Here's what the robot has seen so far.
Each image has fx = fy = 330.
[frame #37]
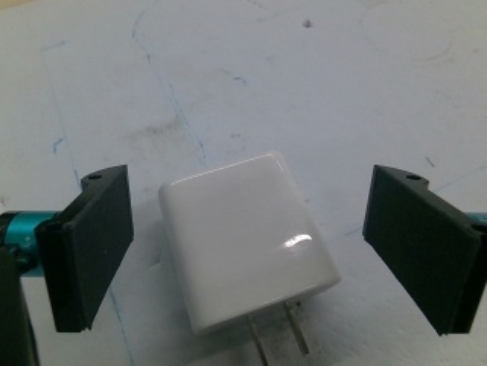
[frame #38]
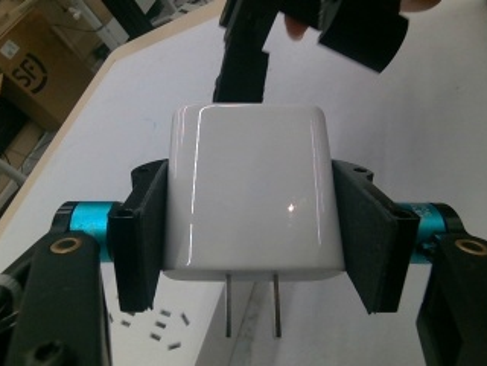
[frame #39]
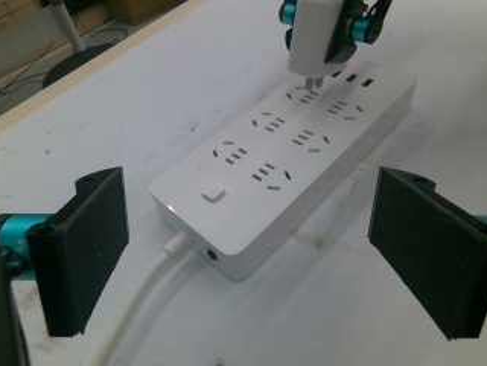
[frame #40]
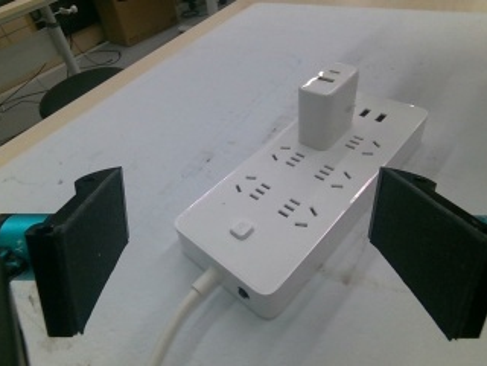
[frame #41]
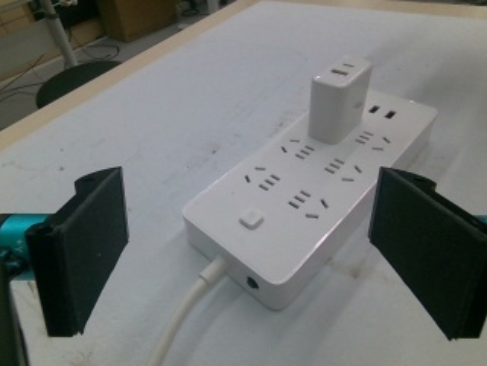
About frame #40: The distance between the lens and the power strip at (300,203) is 22.5 centimetres.
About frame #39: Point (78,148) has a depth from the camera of 31.2 centimetres.
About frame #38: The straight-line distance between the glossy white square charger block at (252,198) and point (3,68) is 269.5 centimetres.
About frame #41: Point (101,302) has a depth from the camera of 20.5 centimetres.
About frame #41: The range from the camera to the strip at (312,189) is 22.6 centimetres.
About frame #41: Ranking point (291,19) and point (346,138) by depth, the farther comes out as point (291,19).
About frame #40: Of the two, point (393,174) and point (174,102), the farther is point (174,102).
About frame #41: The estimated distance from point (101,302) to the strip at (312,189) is 15.7 centimetres.
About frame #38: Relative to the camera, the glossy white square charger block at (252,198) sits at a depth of 8.8 centimetres.
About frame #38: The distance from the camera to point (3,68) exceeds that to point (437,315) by 203.2 centimetres.
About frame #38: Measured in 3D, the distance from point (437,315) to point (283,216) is 3.8 centimetres.
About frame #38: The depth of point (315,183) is 9.1 centimetres.
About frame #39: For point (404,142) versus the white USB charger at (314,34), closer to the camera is the white USB charger at (314,34).
